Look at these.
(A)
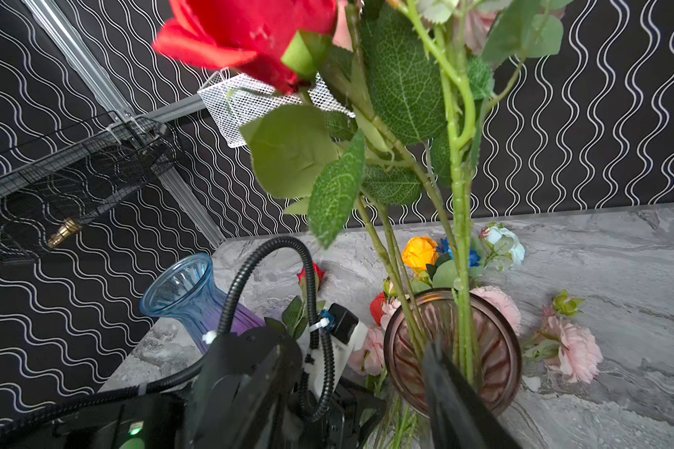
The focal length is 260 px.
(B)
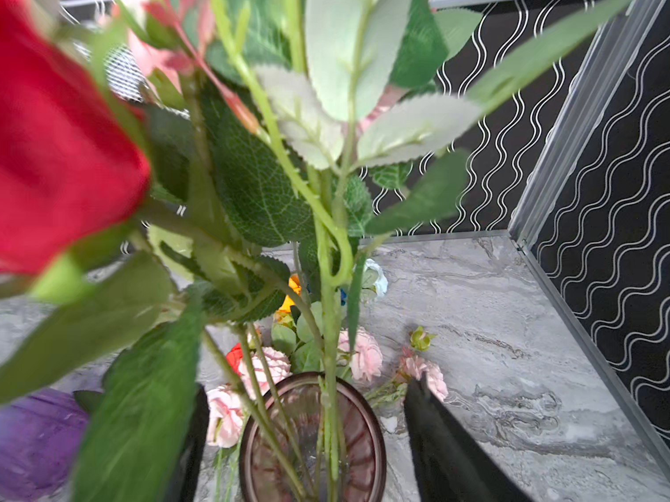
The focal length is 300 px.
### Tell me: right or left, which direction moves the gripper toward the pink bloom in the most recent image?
left

